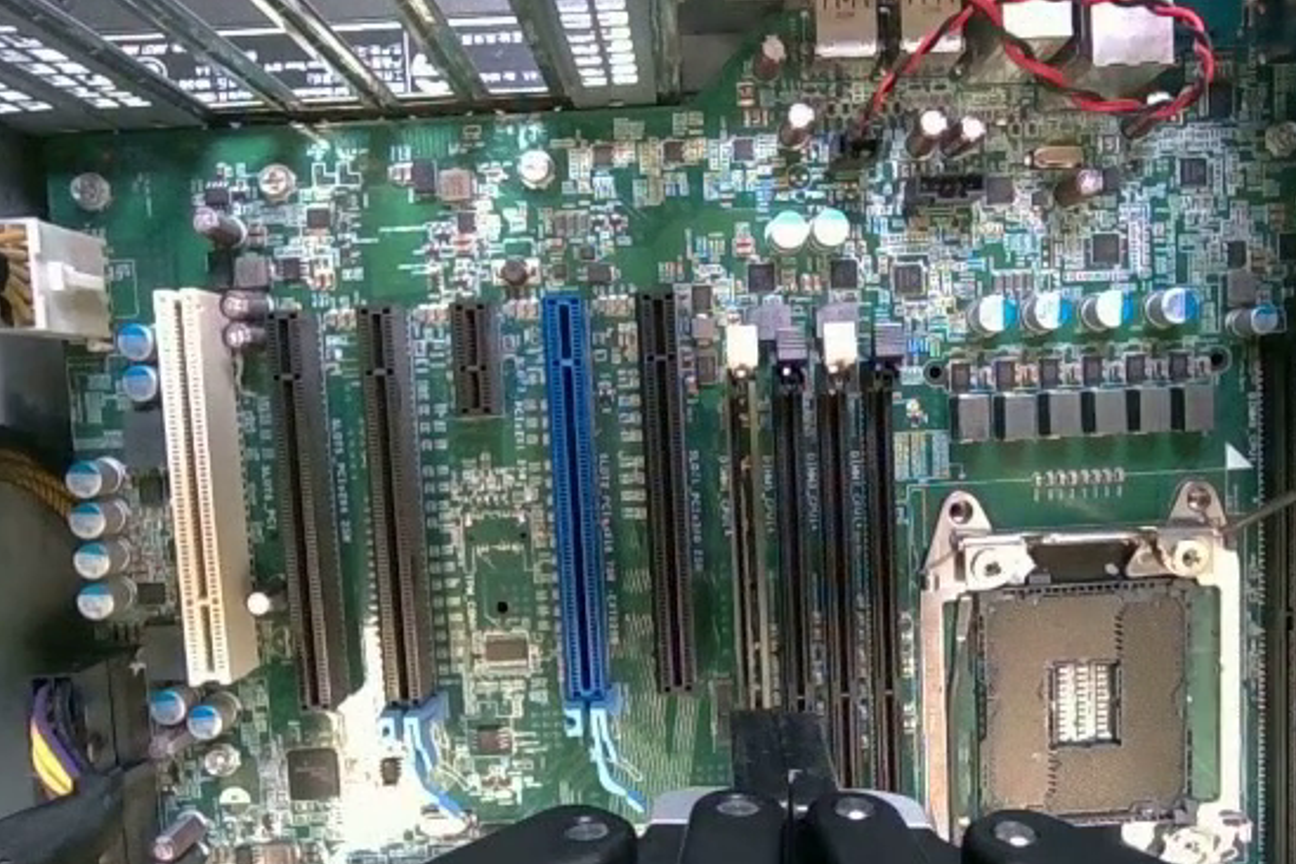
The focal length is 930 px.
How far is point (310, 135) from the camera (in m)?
0.21
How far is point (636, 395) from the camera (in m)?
0.21
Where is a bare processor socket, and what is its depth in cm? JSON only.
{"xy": [1087, 692], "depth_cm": 22.0}
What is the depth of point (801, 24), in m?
0.21
